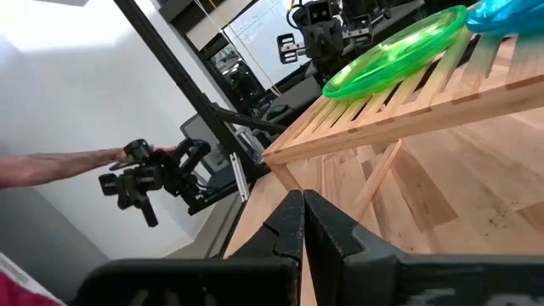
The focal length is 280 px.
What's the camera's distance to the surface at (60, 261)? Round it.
2.7m
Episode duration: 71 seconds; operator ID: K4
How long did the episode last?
71 seconds
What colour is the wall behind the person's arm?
White
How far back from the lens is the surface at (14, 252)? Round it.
2.5m
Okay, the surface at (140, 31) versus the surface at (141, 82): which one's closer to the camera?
the surface at (140, 31)
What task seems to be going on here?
Robot arms seem to be handling plates on a wooden rack while a person holds a device nearby.
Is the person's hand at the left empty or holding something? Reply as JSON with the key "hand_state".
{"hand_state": "holding something"}
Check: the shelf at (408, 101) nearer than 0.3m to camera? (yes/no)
yes
